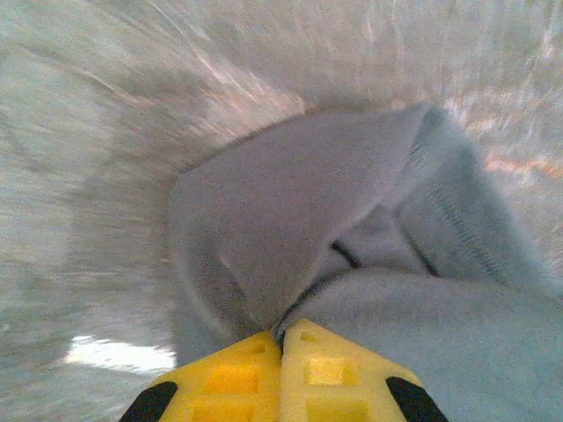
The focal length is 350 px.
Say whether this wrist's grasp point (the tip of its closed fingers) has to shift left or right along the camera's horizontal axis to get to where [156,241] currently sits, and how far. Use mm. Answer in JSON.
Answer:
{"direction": "left", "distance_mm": 39}

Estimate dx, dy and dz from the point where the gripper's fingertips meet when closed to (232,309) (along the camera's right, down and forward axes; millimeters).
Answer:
(-16, -3, 20)

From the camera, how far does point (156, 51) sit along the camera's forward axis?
3.74 inches

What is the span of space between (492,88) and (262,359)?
0.432ft

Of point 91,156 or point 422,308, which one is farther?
point 422,308

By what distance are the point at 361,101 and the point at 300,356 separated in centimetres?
8.5

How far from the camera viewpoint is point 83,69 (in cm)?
9.1

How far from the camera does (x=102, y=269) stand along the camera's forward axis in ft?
0.35

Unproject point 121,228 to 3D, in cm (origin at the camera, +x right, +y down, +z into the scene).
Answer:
(-4.7, 0.5, 10.5)

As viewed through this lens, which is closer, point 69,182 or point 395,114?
point 69,182

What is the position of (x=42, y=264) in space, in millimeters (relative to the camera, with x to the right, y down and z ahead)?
(-69, 15, 100)

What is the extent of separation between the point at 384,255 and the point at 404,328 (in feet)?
0.09

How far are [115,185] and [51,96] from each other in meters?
0.03

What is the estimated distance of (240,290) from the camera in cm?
11.3

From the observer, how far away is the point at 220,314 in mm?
113

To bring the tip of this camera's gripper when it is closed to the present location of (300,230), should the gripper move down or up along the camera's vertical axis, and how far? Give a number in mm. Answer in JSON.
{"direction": "up", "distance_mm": 28}

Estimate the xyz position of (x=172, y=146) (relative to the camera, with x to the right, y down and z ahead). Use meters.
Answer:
(-0.031, -0.020, 0.103)

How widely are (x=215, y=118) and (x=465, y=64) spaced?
9.4 cm

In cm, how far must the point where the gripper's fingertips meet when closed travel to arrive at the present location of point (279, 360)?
2.2

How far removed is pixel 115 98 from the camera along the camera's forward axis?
9.5 centimetres

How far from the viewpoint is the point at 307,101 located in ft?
0.37

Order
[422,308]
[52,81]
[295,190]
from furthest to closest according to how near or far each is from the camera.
[422,308], [295,190], [52,81]

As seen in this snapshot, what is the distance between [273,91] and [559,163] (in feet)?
0.46

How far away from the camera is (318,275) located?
121mm

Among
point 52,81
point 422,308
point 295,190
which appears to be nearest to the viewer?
point 52,81

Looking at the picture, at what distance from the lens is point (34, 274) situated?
10.1 cm

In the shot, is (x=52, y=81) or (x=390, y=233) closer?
(x=52, y=81)
